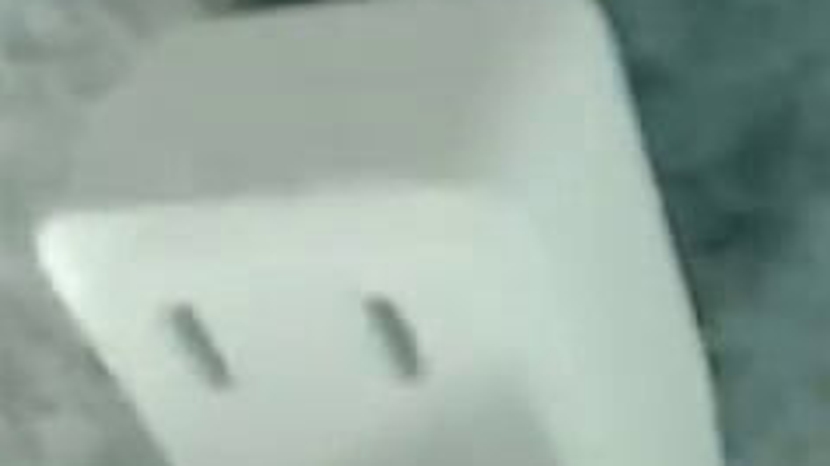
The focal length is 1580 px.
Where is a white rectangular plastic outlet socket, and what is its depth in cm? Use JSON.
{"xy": [355, 243], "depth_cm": 8.0}
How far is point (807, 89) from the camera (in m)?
0.10
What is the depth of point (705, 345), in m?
0.11
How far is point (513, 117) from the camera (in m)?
0.08
